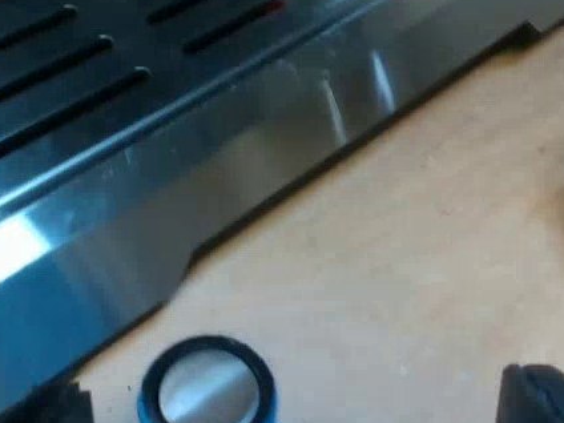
At what distance from the camera does point x=341, y=45 appear (centimetres)?
23 centimetres
Range to point x=154, y=178 (centimetres)?
20 centimetres
Need depth of point x=71, y=35 from the camera. I need it in centimetres.
22 centimetres
So how far away from us is point x=13, y=326 in this picture (centimetres)?
18 centimetres
How much extra depth does point x=233, y=241 have over point x=45, y=397 (centimetres)?
14 centimetres
is the camera less than 20 centimetres away from point x=472, y=24
Yes or no?
no
How far is it from point x=233, y=241 over to point x=71, y=35 (centimetres)?
8 centimetres
